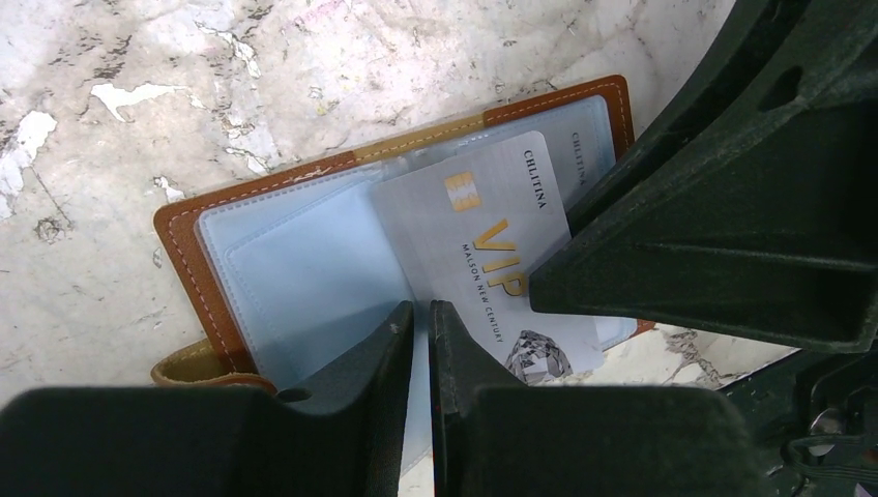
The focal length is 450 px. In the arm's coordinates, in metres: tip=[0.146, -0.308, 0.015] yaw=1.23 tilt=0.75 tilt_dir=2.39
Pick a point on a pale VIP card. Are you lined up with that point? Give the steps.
Pale VIP card: at (470, 211)
Where the gripper would land if it went straight down: (414, 303)
Offset right in the picture ≈ 0.015 m
Offset up in the picture ≈ 0.033 m
Picture right, in the arm's axes = (cos(yaw), sin(yaw)) = (cos(1.23), sin(1.23)) = (0.334, 0.942)
Picture up, in the arm's axes = (-sin(yaw), cos(yaw)) = (-0.942, 0.334)
Move = offset right × picture right + offset up × picture up = 0.015 × (0.334, 0.942) + 0.033 × (-0.942, 0.334) = (-0.026, 0.025) m
Target = tip + move = (0.146, -0.308) + (-0.026, 0.025) = (0.120, -0.283) m
Length of the move = √((-0.026)² + 0.025²) = 0.036 m
Lined up (within 0.02 m)? 0.036 ≥ 0.02, so no
